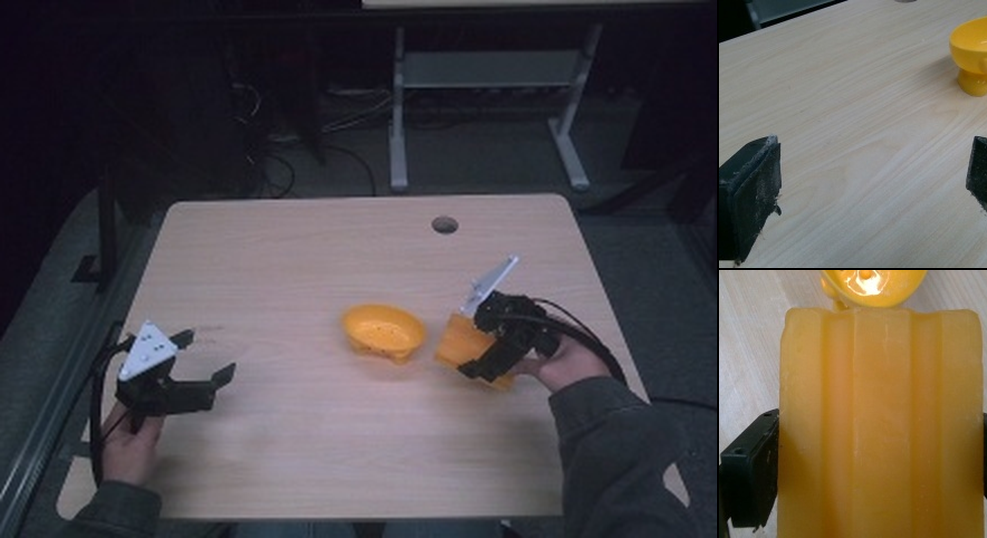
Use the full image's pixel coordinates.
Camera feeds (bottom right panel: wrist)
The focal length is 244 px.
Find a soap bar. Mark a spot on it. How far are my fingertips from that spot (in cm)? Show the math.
Where the fingertips would meet: at (870, 417), depth ≈ 11.2 cm
Soap bar: at (882, 421), depth ≈ 7.6 cm
Forward = object depth − fingertip depth = 7.6 − 11.2 = -3.6 cm
Right of the fingertips ≈ 0.1 cm
Down from the fingertips ≈ -0.1 cm
Distance = √(forward² + right² + down²) = √((-3.6)² + 0.1² + (-0.1)²) = 3.6 cm
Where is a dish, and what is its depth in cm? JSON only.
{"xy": [872, 282], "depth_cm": 13.4}
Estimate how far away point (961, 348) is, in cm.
7.8
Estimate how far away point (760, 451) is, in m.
0.07
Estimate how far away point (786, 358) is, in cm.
7.9
